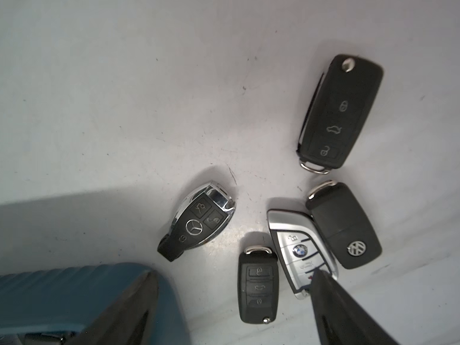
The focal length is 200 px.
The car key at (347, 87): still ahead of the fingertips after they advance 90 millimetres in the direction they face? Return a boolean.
false

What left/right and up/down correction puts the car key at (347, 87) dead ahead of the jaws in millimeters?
right 65 millimetres / up 75 millimetres

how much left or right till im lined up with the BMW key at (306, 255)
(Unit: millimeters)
right 53 millimetres

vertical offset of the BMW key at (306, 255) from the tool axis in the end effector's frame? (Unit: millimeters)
down 36 millimetres

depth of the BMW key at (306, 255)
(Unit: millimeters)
~153 millimetres

